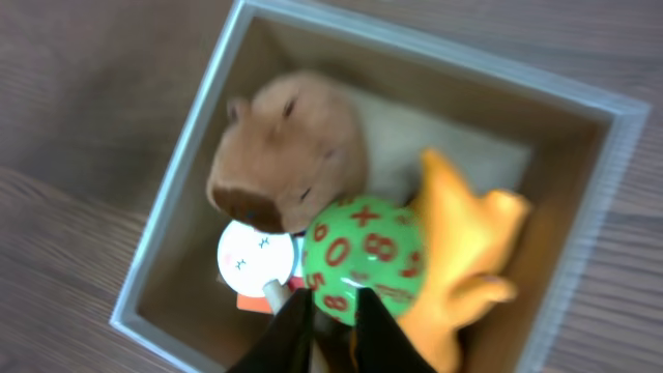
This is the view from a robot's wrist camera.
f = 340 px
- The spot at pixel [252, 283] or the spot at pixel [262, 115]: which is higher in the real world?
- The spot at pixel [262, 115].
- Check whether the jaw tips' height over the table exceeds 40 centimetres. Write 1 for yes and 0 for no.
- 0.
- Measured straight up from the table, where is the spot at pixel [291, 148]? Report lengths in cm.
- 10.4 centimetres.
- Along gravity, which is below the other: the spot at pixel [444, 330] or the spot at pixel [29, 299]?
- The spot at pixel [29, 299].
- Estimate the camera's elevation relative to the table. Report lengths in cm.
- 25.5 centimetres.
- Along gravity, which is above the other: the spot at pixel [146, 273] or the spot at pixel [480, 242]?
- The spot at pixel [146, 273].
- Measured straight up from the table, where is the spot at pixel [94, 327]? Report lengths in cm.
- 0.0 centimetres.
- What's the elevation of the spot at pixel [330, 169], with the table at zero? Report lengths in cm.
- 9.2 centimetres.
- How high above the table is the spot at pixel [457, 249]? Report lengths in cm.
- 6.4 centimetres.
